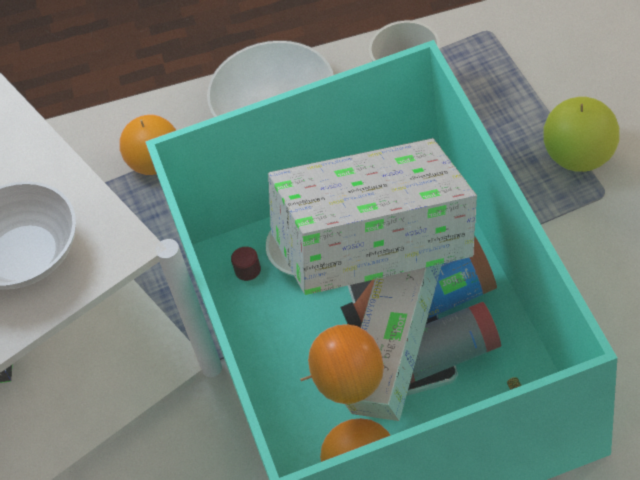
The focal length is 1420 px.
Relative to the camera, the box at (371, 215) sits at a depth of 1.23 metres.
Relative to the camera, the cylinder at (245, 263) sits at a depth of 1.45 metres.
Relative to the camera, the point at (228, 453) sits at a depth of 1.36 metres.
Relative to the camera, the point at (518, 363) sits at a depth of 1.36 metres.
